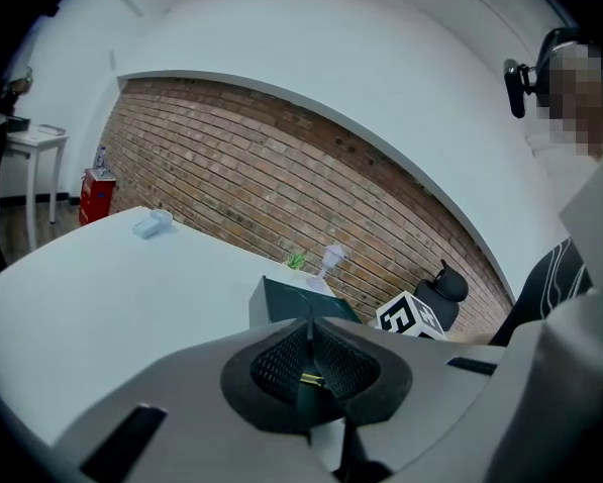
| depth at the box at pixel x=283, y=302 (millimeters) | 268 |
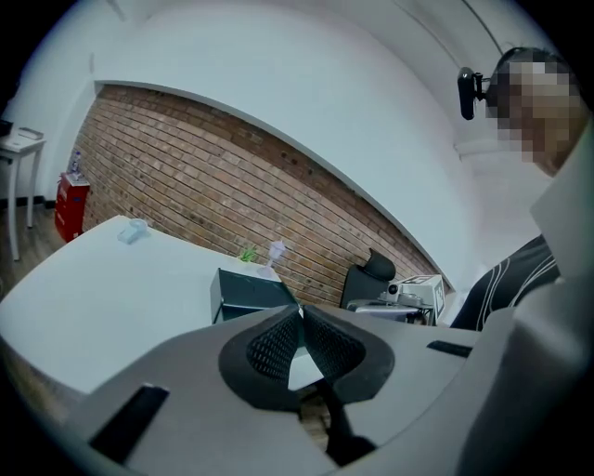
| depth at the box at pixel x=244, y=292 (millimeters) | 346 |
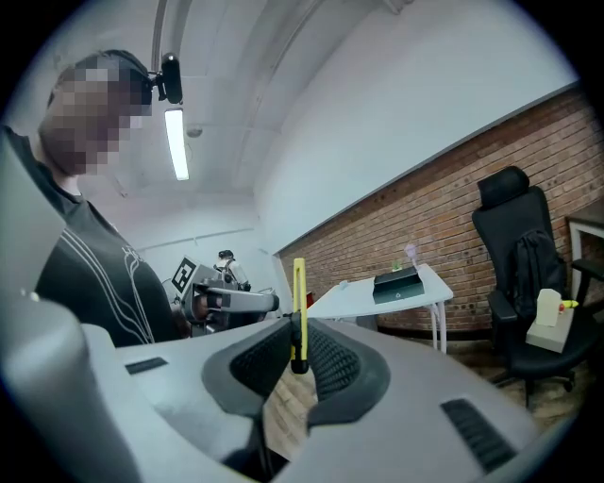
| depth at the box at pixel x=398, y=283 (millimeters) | 649 |
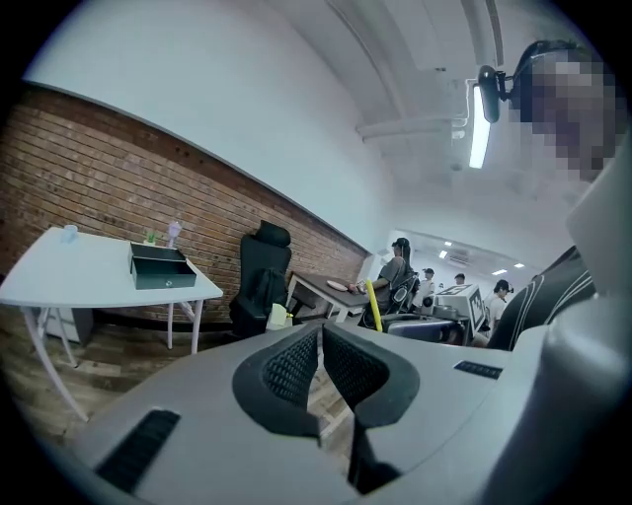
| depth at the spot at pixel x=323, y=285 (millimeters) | 1552 |
